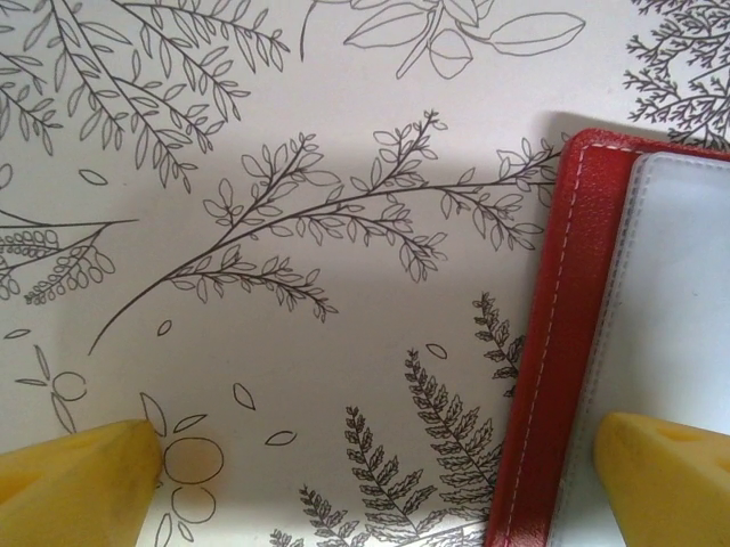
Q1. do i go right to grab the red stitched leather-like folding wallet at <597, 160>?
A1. Yes

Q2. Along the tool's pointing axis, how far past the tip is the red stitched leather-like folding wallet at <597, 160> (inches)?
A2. About 0.8 inches

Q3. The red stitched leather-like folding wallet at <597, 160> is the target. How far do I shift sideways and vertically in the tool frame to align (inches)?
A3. Right: 1.7 inches; up: 2.1 inches

